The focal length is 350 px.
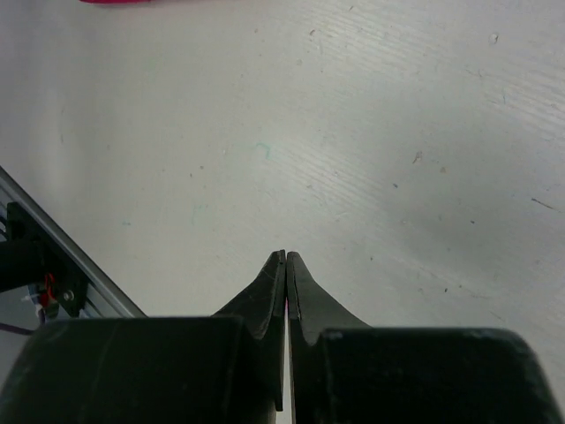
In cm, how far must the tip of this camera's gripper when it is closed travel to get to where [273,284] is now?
4.6

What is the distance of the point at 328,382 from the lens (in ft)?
0.104

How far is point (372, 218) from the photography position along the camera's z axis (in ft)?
0.702

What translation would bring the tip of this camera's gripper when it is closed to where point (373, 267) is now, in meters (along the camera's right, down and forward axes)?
(0.055, 0.013, 0.070)

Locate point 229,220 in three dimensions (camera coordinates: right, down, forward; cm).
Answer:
(-4.8, 0.2, 27.9)

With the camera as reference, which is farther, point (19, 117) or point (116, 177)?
point (19, 117)

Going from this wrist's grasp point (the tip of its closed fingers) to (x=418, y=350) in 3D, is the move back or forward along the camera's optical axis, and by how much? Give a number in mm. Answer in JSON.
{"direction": "back", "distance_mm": 117}

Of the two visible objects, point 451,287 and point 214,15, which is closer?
point 451,287

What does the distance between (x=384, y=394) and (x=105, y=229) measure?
0.416m

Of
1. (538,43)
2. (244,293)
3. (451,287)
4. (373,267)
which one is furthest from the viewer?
(373,267)

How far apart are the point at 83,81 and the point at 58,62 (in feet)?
0.171

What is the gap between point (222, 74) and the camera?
0.256 m

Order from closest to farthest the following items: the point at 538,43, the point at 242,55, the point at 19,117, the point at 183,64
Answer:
the point at 538,43, the point at 242,55, the point at 183,64, the point at 19,117

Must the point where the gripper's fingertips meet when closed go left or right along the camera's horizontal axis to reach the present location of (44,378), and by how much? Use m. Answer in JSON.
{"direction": "left", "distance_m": 0.020}

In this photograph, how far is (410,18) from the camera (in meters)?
0.183

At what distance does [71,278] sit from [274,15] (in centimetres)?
39.0

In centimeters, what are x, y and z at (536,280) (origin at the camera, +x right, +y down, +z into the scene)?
(12.5, 3.2, 17.4)

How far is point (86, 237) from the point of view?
41.4cm

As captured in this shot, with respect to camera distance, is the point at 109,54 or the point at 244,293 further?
the point at 109,54

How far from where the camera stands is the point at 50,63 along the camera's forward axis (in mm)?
385

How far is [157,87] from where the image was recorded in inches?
11.69

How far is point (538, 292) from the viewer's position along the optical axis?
174 mm

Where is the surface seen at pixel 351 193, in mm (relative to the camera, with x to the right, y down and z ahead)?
(39, -15, 218)

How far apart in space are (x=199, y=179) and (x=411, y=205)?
0.173 meters

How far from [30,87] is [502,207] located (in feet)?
1.687

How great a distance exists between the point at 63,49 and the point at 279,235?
1.061ft

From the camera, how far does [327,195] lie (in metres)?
0.228
